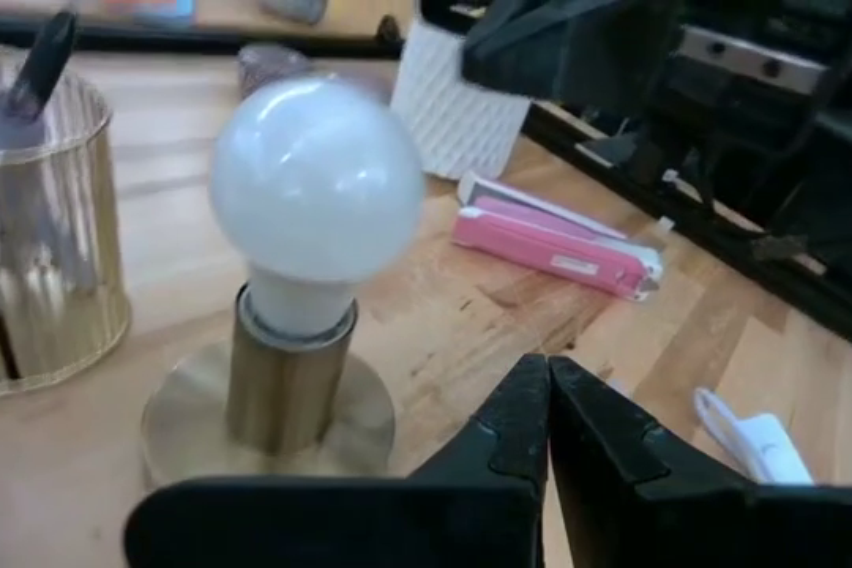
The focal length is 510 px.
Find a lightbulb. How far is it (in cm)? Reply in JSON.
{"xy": [316, 183], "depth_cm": 12.5}
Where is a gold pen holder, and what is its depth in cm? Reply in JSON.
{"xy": [49, 291], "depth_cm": 18.3}
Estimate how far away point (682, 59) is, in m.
0.18
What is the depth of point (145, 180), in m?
0.32
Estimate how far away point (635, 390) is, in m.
0.33
